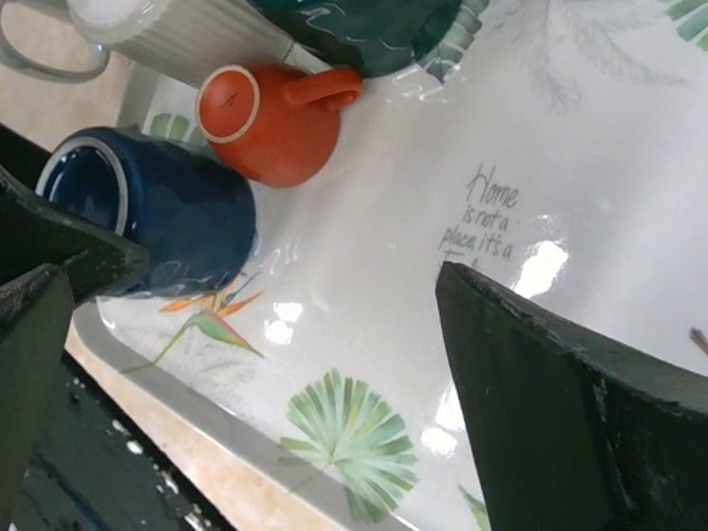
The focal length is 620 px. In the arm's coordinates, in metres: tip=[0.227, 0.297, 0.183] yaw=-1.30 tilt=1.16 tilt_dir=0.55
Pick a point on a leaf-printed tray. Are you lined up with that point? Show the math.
Leaf-printed tray: at (616, 151)
Where the gripper would land if it went straight down: (444, 297)
Gap right in the image ~ 0.075 m
Gap up in the image ~ 0.058 m
Image right, in the arm's axes = (cos(yaw), sin(yaw)) = (cos(-1.30), sin(-1.30)) = (0.267, -0.964)
Image up, in the arm's axes = (-sin(yaw), cos(yaw)) = (0.964, 0.267)
Move = gap right * image right + gap up * image up = 0.075 * (0.267, -0.964) + 0.058 * (0.964, 0.267) = (0.076, -0.057) m
New position = tip + move = (0.227, 0.297) + (0.076, -0.057) = (0.303, 0.240) m
Distance to move = sqrt(0.076**2 + (-0.057)**2) = 0.095 m
Lined up (within 0.02 m)? 0.095 >= 0.02, so no
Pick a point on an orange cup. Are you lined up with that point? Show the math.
Orange cup: at (270, 106)
Where the gripper would land if it went straight down: (444, 297)
Gap right in the image ~ -0.061 m
Gap up in the image ~ 0.086 m
Image right, in the arm's axes = (cos(yaw), sin(yaw)) = (cos(-1.30), sin(-1.30)) = (0.267, -0.964)
Image up, in the arm's axes = (-sin(yaw), cos(yaw)) = (0.964, 0.267)
Move = gap right * image right + gap up * image up = -0.061 * (0.267, -0.964) + 0.086 * (0.964, 0.267) = (0.067, 0.082) m
New position = tip + move = (0.227, 0.297) + (0.067, 0.082) = (0.294, 0.379) m
Distance to move = sqrt(0.067**2 + 0.082**2) = 0.106 m
Lined up (within 0.02 m)? 0.106 >= 0.02, so no
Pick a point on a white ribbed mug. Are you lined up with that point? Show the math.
White ribbed mug: at (160, 7)
Where the gripper would land if it went straight down: (444, 297)
Gap right in the image ~ -0.092 m
Gap up in the image ~ 0.125 m
Image right, in the arm's axes = (cos(yaw), sin(yaw)) = (cos(-1.30), sin(-1.30)) = (0.267, -0.964)
Image up, in the arm's axes = (-sin(yaw), cos(yaw)) = (0.964, 0.267)
Move = gap right * image right + gap up * image up = -0.092 * (0.267, -0.964) + 0.125 * (0.964, 0.267) = (0.096, 0.122) m
New position = tip + move = (0.227, 0.297) + (0.096, 0.122) = (0.323, 0.419) m
Distance to move = sqrt(0.096**2 + 0.122**2) = 0.155 m
Lined up (within 0.02 m)? 0.155 >= 0.02, so no
